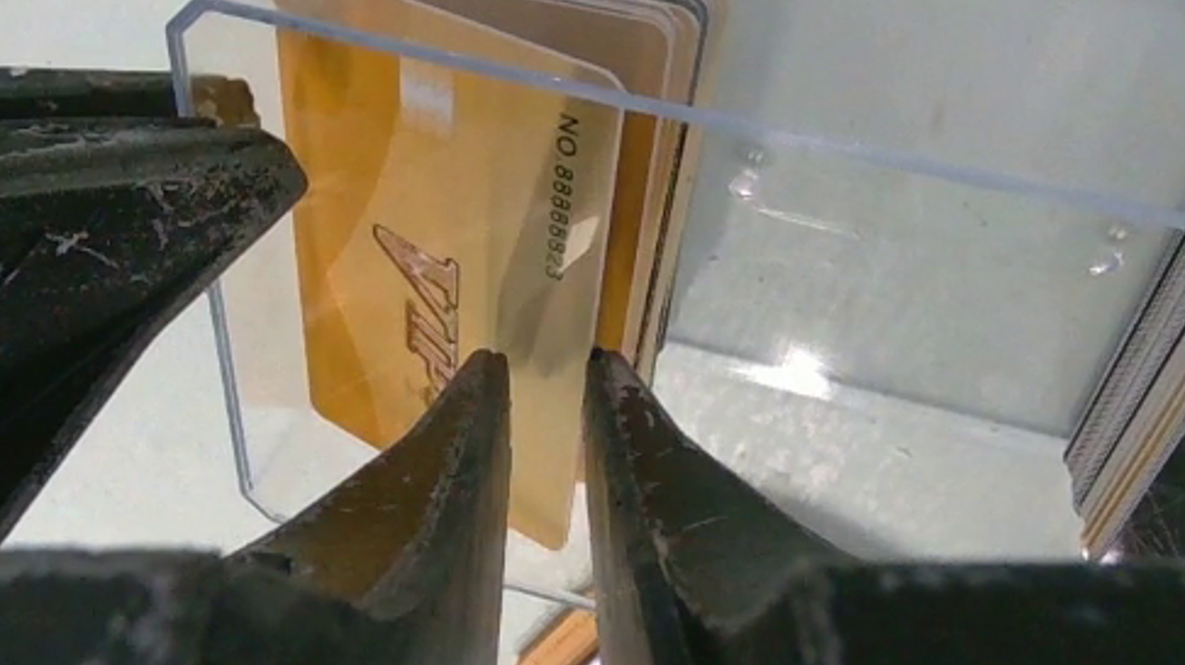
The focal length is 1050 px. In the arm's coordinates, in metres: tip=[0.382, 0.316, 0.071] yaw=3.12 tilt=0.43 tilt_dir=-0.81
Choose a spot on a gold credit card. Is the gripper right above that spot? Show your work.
Gold credit card: at (457, 159)
Spot straight below the gripper: (543, 371)
Offset right in the image ≈ -0.011 m
Offset up in the image ≈ 0.032 m
Image right, in the arm's axes = (cos(yaw), sin(yaw)) = (cos(3.12), sin(3.12)) = (-1.000, 0.022)
Image up, in the arm's axes = (-sin(yaw), cos(yaw)) = (-0.022, -1.000)
Move = offset right × image right + offset up × image up = -0.011 × (-1.000, 0.022) + 0.032 × (-0.022, -1.000) = (0.010, -0.032) m
Target = tip + move = (0.382, 0.316) + (0.010, -0.032) = (0.392, 0.284) m
Length of the move = √(0.010² + (-0.032)²) = 0.034 m
Lined up (within 0.02 m)? 0.034 ≥ 0.02, so no
